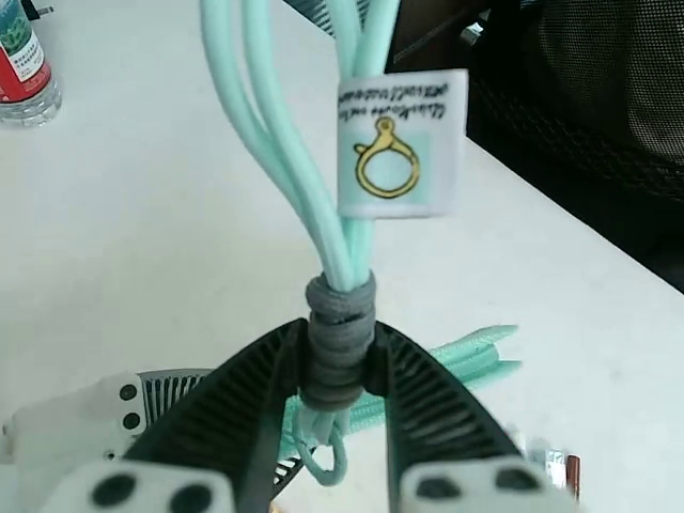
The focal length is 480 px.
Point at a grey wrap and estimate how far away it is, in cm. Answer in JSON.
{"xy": [343, 315], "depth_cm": 12.2}
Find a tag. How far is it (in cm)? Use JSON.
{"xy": [402, 120], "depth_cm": 10.4}
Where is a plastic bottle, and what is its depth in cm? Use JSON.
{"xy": [29, 91], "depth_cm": 37.1}
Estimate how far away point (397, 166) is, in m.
0.11
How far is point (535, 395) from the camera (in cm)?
38.7
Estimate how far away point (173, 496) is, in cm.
7.3
